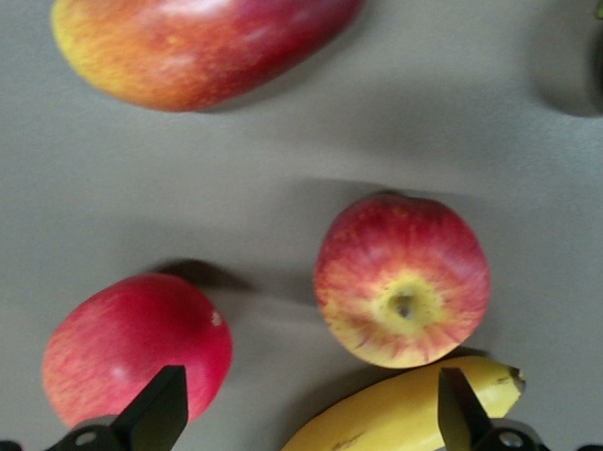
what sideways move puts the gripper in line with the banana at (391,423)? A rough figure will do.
From here, 4 centimeters right.
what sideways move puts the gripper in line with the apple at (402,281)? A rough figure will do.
From here, 3 centimeters right.
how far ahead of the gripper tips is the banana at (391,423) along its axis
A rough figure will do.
About 5 centimeters along the axis.
